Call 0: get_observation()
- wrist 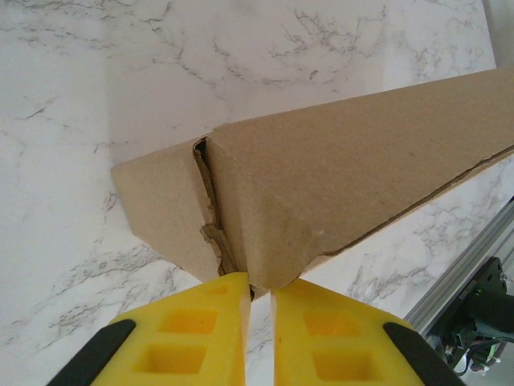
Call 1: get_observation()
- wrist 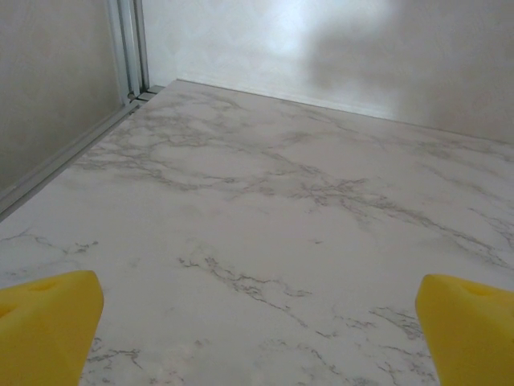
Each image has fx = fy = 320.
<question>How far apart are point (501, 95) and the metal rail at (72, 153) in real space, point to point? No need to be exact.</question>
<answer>approximately 54 centimetres</answer>
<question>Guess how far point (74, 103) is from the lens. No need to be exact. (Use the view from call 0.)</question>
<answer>approximately 21 centimetres</answer>
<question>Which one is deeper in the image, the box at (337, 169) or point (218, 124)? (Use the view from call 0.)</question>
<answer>point (218, 124)</answer>
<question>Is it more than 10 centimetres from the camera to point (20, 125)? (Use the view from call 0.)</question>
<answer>yes</answer>
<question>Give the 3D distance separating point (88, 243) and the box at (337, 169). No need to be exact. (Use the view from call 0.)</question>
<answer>approximately 19 centimetres</answer>
